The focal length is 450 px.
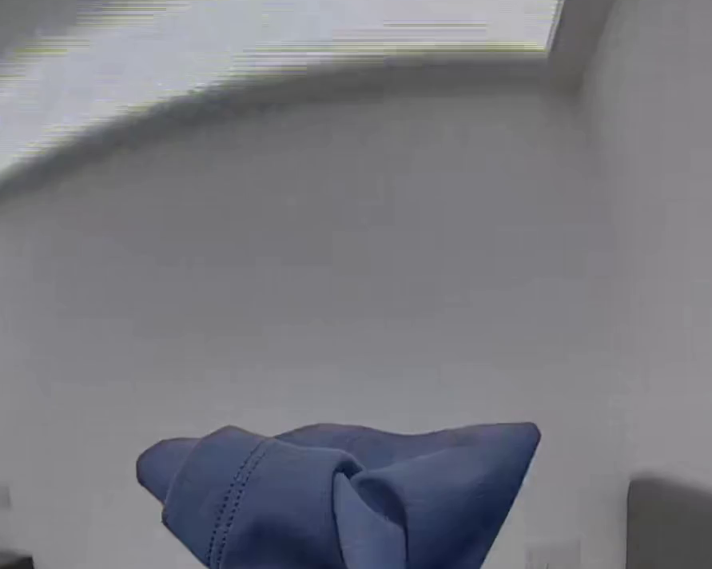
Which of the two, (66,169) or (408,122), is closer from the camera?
(408,122)

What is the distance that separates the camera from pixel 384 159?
61.66 inches

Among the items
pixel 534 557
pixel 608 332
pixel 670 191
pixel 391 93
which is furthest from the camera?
pixel 391 93

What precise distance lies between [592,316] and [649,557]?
29.63 inches

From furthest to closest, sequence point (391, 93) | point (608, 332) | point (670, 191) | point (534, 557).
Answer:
point (391, 93) > point (608, 332) > point (534, 557) > point (670, 191)

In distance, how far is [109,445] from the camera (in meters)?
1.434

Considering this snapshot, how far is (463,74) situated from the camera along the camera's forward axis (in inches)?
60.54

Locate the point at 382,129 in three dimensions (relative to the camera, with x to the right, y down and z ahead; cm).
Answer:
(8.7, -56.3, 160.3)

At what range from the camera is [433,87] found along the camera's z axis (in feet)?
5.275

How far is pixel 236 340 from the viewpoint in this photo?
146.1 centimetres

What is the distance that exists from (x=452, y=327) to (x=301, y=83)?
1.015 meters

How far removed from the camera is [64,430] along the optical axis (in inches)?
58.36

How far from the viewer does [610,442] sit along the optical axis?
1191mm

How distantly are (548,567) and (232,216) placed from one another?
62.05 inches

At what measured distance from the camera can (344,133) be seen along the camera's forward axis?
63.85 inches

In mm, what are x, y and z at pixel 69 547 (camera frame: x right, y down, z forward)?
(-1160, 935, 1348)

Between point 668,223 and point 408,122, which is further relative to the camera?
point 408,122

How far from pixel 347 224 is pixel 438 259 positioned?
1.049 feet

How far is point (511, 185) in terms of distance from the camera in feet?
4.841

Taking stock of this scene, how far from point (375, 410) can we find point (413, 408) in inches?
4.59

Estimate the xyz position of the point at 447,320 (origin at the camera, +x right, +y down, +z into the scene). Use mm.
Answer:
(278, 104, 1377)

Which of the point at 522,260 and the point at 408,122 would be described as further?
the point at 408,122

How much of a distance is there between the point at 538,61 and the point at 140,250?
1.578 m
